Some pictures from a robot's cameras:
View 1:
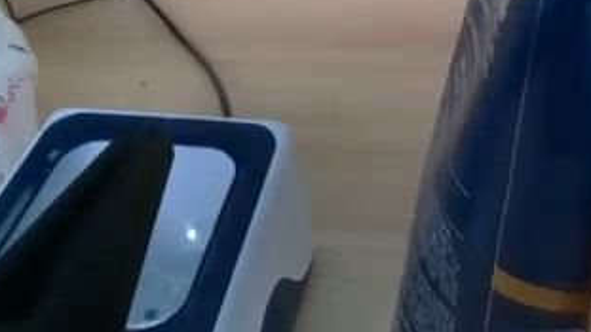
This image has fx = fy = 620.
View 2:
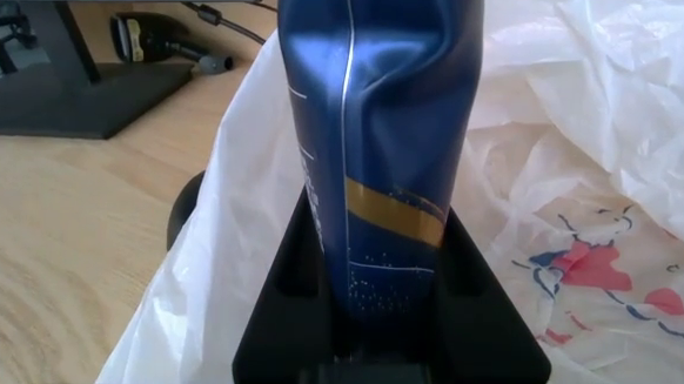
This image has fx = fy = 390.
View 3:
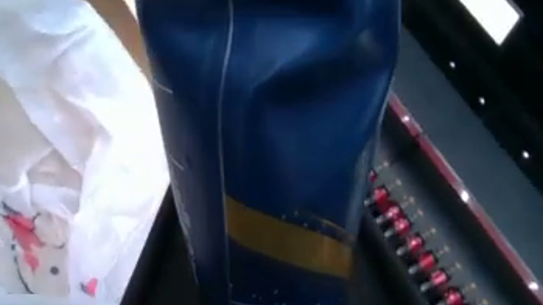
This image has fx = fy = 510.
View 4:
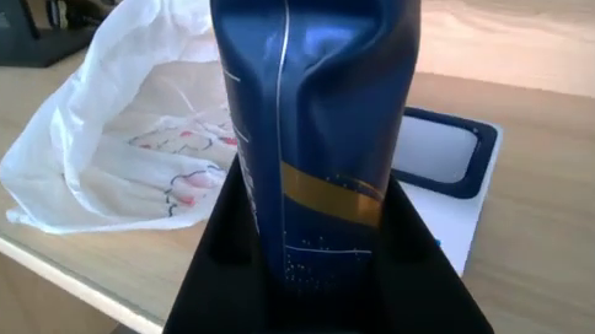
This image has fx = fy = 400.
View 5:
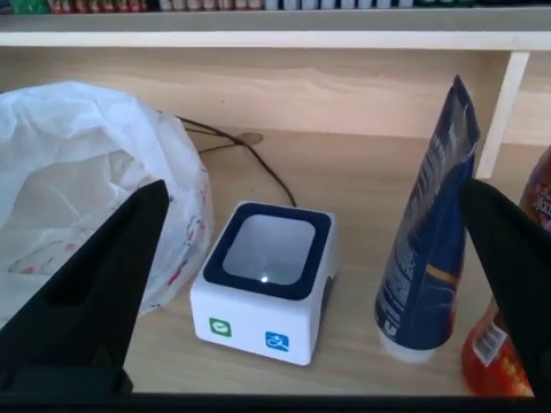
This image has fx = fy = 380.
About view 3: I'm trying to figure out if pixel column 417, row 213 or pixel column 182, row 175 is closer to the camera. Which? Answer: pixel column 182, row 175
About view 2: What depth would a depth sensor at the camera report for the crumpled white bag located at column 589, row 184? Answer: 22.1 centimeters
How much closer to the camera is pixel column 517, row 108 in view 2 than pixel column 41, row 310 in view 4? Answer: 77.7 centimeters
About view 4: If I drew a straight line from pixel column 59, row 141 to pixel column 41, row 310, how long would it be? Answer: 87.9 centimeters
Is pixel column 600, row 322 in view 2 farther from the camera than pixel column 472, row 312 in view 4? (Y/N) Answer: Y
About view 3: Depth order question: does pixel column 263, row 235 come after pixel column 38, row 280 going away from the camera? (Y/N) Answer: N
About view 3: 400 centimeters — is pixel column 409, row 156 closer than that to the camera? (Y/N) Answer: Y
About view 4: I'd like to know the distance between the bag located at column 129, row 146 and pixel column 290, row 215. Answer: 36.8 centimeters
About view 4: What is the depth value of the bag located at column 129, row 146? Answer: 39.7 centimeters
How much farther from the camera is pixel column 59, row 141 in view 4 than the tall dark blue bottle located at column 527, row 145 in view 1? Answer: 24.2 centimeters
